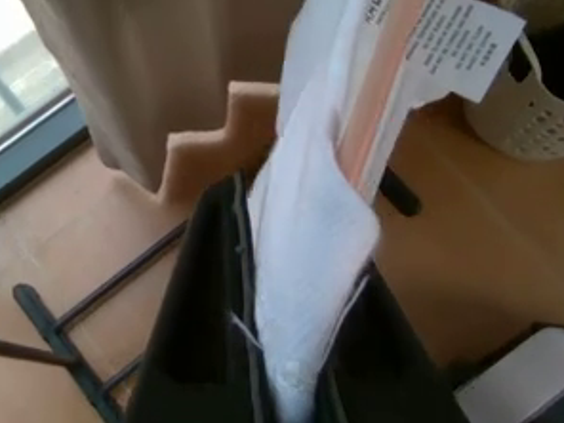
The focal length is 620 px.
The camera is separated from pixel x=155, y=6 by 870 millimeters.
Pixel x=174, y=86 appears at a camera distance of 1102 millimeters.
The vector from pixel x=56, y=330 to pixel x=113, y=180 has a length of 347 millimeters.
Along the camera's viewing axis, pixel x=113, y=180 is 1336 millimeters out.
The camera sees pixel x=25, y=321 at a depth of 1234 millimeters.
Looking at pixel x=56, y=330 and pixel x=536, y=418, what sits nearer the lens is pixel x=536, y=418.
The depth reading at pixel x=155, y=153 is 1191 millimeters.
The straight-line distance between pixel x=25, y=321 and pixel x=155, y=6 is 728 millimeters.
